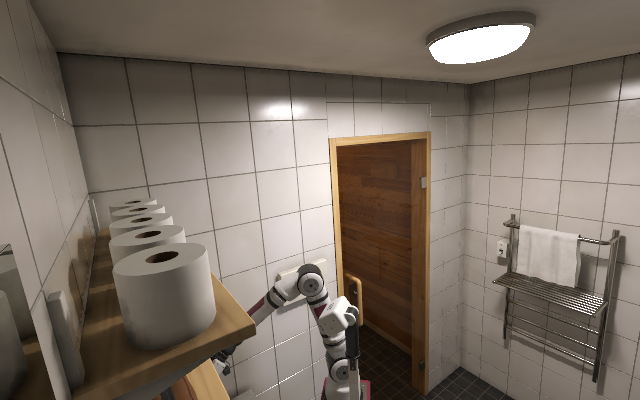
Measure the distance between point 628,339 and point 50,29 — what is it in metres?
2.723

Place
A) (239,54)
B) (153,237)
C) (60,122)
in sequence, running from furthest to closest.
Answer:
(239,54) → (60,122) → (153,237)

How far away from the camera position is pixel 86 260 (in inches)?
24.36

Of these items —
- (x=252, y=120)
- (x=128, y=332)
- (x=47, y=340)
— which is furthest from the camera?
(x=252, y=120)

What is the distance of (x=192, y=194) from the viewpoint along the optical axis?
1130mm

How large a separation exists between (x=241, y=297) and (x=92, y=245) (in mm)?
656

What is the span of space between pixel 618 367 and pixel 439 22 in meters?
2.115

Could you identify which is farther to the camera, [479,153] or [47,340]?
[479,153]

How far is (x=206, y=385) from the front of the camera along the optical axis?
2.260 feet

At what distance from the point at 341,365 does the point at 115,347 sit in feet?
3.210

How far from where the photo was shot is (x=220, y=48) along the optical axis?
937 mm

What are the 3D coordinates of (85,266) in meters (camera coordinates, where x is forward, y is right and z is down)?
(0.590, -0.461, 0.131)

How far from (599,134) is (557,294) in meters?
0.891

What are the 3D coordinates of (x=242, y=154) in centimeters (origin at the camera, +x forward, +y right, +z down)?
(122.0, -31.5, -18.5)

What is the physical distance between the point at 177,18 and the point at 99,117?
466 mm

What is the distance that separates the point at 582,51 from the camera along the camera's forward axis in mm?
1310

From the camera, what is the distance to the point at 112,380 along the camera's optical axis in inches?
12.64

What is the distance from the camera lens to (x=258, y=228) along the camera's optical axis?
1303 millimetres

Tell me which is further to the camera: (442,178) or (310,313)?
(442,178)

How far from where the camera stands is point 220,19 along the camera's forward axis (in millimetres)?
718

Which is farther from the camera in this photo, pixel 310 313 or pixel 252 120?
pixel 310 313

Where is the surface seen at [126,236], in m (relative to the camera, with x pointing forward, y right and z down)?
(0.503, -0.324, 0.061)

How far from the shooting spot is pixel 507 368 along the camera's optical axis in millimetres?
2192
